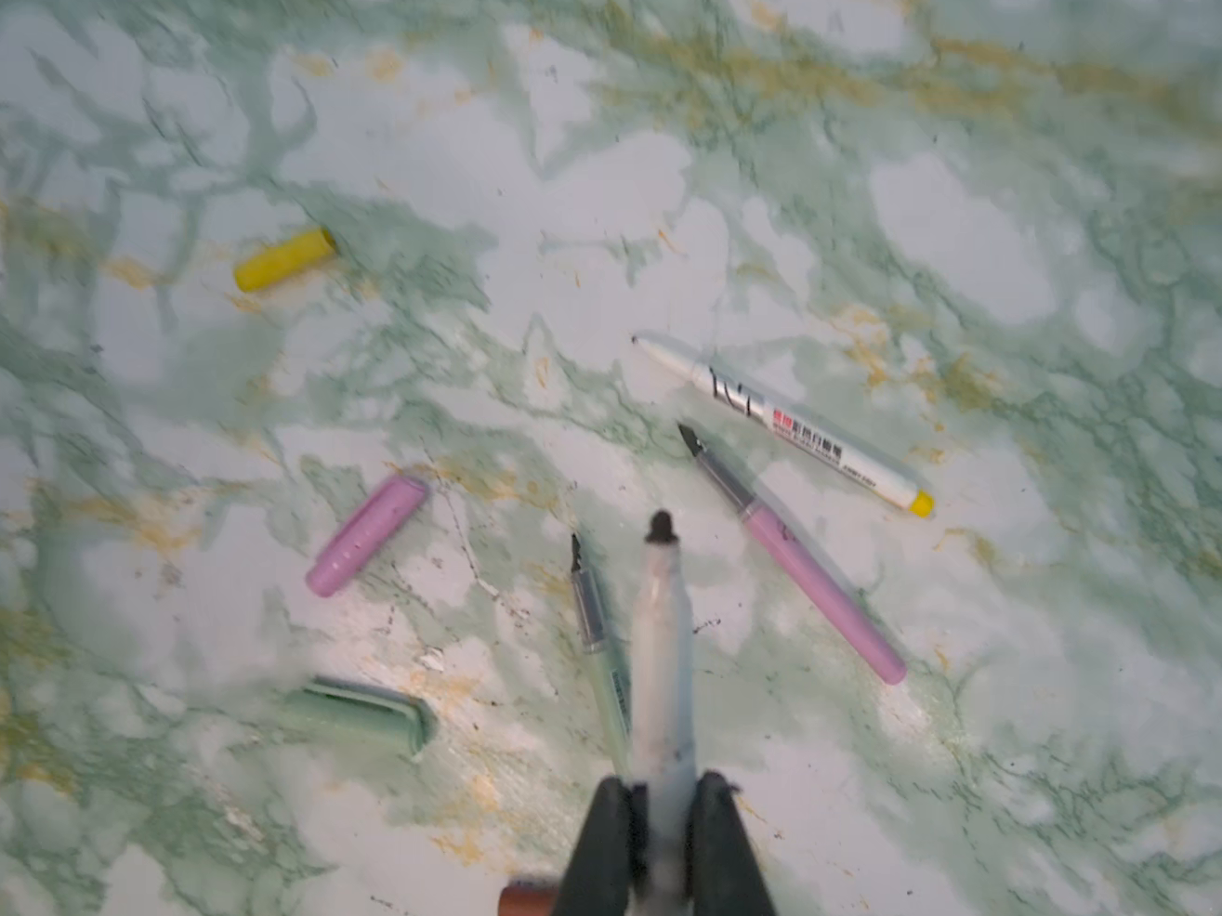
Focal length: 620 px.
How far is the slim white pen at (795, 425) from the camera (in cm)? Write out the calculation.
Physical size ≈ 12.8 cm
Endpoints: (640, 334), (933, 507)
Size in the image = √((933 - 640)² + (507 - 334)²) = 340 px
Depth = focal length × physical size / size in the image = 620 × 12.8 / 340 = 23.3 cm
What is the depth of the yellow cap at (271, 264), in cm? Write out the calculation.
Physical size ≈ 4.3 cm
Endpoints: (235, 282), (330, 236)
Size in the image = √((330 - 235)² + (282 - 236)²) = 106 px
Depth = focal length × physical size / size in the image = 620 × 4.3 / 106 = 25.2 cm
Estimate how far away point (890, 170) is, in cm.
24.5
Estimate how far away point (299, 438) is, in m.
0.256
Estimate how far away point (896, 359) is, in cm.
24.1
